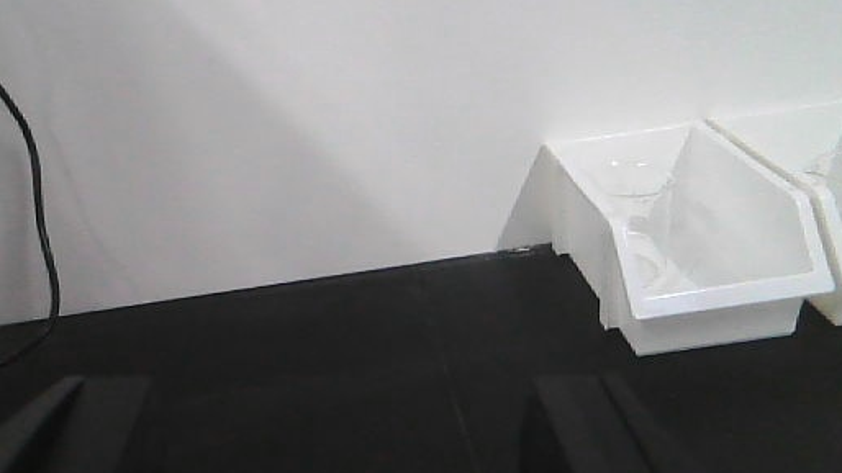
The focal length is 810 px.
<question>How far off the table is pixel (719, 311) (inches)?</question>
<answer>1.5</answer>
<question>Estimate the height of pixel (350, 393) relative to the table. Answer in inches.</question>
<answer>0.0</answer>
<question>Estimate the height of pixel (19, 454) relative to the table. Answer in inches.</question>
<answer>13.9</answer>
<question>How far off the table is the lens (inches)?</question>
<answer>16.2</answer>
